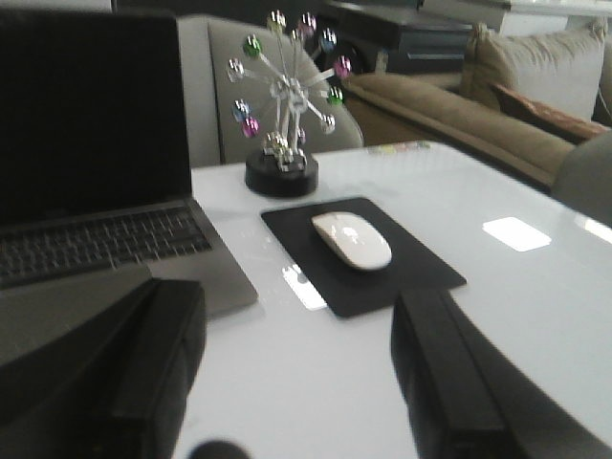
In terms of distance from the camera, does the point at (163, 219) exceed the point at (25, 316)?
Yes

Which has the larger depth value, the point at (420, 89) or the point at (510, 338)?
The point at (420, 89)

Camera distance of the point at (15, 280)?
16.7in

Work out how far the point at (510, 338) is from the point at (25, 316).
16.7in

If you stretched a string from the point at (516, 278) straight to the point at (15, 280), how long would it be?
19.9in

